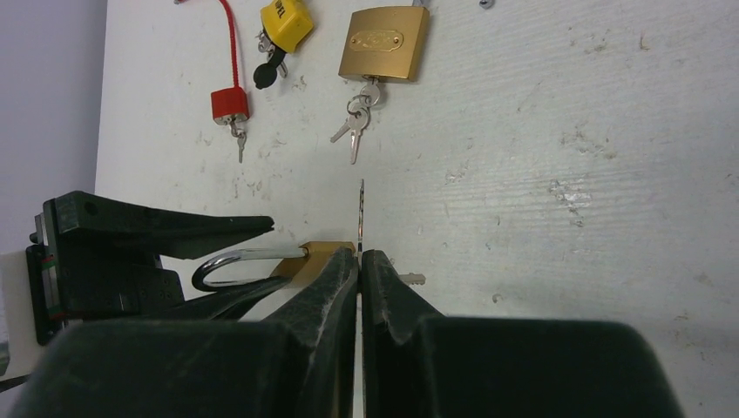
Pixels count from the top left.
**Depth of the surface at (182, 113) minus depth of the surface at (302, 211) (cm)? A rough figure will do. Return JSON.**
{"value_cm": 15}

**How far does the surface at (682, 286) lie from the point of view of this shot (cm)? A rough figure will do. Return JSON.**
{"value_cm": 17}

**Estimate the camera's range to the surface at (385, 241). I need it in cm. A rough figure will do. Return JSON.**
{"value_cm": 28}

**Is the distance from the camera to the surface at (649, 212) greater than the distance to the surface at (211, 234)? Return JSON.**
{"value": false}

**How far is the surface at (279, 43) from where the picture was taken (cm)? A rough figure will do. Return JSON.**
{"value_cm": 33}

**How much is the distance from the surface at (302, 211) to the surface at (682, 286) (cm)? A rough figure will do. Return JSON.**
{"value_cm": 26}

